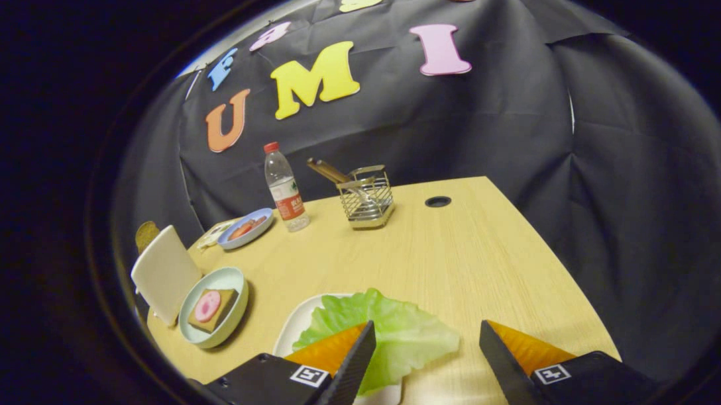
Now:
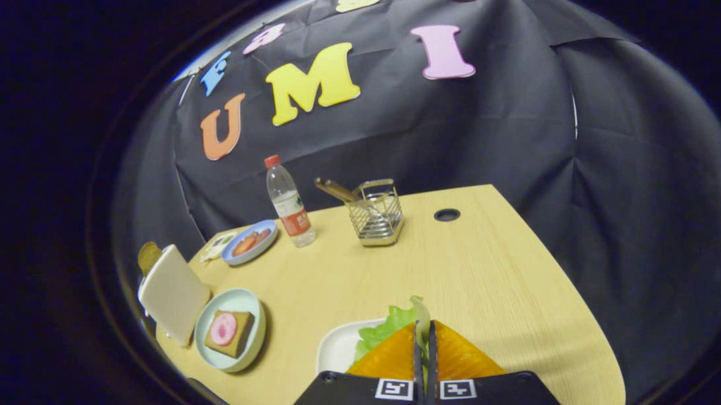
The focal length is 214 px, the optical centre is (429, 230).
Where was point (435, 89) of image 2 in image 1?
[432, 85]
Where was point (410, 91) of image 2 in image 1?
[408, 87]
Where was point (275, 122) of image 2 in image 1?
[277, 116]
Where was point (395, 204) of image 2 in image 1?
[387, 190]
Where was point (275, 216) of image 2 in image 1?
[272, 204]
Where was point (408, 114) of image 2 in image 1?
[406, 108]
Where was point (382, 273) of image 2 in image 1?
[366, 253]
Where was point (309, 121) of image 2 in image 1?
[310, 115]
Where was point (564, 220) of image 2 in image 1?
[562, 216]
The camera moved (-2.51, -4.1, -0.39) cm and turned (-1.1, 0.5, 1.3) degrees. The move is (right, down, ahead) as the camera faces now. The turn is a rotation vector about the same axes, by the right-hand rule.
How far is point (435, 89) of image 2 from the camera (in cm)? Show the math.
Match in image 1: (432, 85)
Lens distortion: too large to triangulate
Depth ~ 53.1 cm
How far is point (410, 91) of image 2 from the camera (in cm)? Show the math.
Match in image 1: (408, 87)
Lens distortion: too large to triangulate
Depth ~ 53.3 cm
